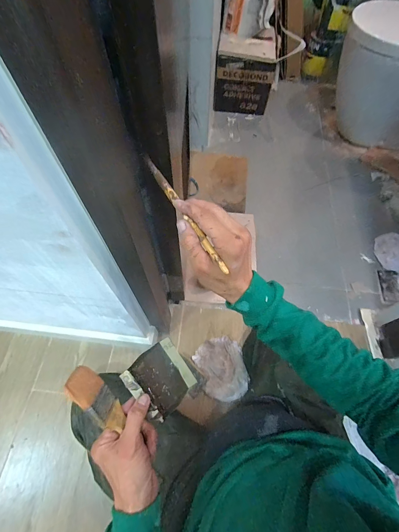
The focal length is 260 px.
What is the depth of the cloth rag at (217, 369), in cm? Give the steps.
Opposite edges: (210, 339), (235, 401)
Real span ~ 19.9 cm
Span in pixels = sqrt((235 - 210)**2 + (401 - 339)**2) = 67 px
Distance from the camera = focal length * real span / span in pixels = 260 * 19.9 / 67 = 77.2 cm
